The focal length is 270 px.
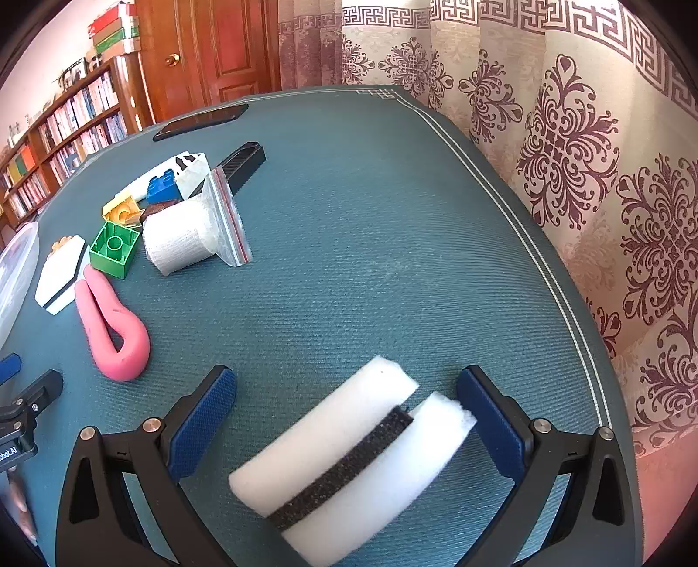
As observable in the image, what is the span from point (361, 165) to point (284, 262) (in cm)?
12.0

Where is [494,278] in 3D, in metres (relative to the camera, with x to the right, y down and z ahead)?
(0.089, -0.008, 0.142)

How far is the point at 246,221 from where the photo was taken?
17.1cm

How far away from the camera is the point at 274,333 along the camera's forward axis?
124mm

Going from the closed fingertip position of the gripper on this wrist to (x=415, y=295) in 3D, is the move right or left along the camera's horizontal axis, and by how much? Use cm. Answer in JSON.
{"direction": "right", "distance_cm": 3.5}

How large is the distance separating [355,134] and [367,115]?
0.080 m

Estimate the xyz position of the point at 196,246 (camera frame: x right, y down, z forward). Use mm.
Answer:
(-83, -25, 132)

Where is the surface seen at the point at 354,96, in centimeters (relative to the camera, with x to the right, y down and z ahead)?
(1.7, -33.4, 37.0)

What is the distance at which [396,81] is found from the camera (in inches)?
16.73

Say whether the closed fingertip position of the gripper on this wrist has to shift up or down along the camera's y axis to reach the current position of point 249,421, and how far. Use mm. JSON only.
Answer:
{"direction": "down", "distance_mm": 19}

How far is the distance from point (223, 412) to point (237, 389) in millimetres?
15

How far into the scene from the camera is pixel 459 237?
161mm

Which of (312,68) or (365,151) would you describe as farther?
(312,68)

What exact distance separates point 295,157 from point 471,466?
26.1 cm

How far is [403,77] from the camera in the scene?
41.3cm

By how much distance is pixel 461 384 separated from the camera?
10.2 centimetres

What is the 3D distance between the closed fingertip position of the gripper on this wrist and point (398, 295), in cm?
4.4

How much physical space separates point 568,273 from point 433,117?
0.904 feet

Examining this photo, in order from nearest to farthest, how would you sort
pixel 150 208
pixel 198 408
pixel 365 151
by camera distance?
1. pixel 198 408
2. pixel 150 208
3. pixel 365 151

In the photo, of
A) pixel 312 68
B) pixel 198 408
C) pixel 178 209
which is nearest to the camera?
pixel 198 408

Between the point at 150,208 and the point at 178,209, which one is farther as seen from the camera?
the point at 150,208

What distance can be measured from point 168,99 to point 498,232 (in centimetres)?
154.4

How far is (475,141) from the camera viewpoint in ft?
0.817

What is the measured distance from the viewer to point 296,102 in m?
0.353

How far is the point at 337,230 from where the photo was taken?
0.163 meters

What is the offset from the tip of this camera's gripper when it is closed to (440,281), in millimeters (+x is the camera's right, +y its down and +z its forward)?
(51, -42, 11)

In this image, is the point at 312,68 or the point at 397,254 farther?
the point at 312,68
